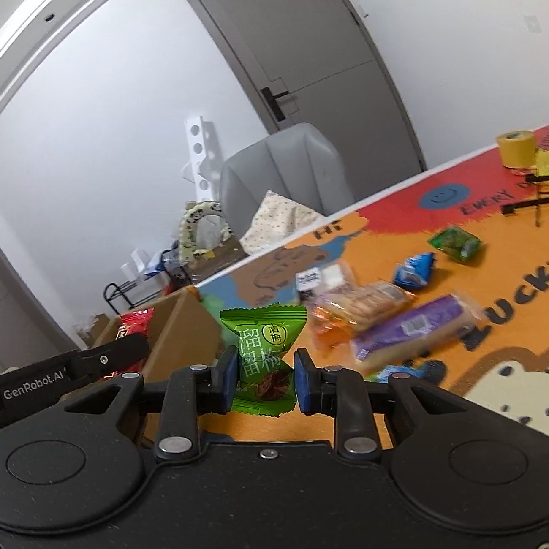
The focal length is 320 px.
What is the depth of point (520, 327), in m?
0.21
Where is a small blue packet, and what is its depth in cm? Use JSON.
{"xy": [413, 275], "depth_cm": 30.8}
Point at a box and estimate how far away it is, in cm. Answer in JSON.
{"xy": [183, 336], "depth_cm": 33.4}
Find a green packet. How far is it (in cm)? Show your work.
Pixel: (267, 330)
Endpoints: (262, 308), (273, 416)
Size in pixels = sqrt((273 - 262)^2 + (416 - 308)^2) = 109 px
True size ≈ 5.1 cm
Distance from the camera = focal length * true size / size in pixels = 320 * 5.1 / 109 = 15.0 cm
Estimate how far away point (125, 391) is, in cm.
7.9
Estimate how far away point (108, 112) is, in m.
1.70
